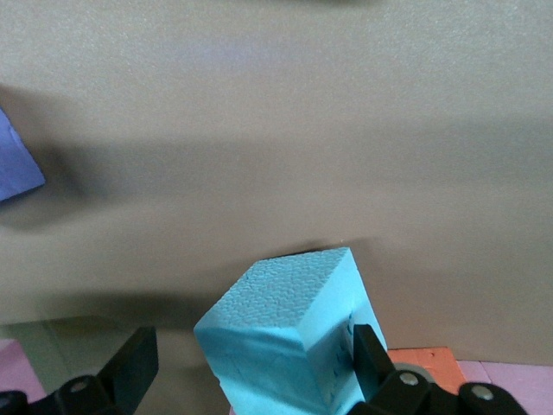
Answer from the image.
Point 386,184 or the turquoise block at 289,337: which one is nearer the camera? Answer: The turquoise block at 289,337, by the look of it.
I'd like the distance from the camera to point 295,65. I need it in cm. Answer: Roughly 16 cm.
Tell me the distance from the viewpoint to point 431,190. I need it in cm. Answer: 17 cm, roughly.
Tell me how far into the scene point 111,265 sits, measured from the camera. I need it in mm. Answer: It's about 202 mm away.
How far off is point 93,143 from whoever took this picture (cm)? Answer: It's roughly 18 cm from the lens.
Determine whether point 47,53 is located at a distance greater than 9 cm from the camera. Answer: Yes.
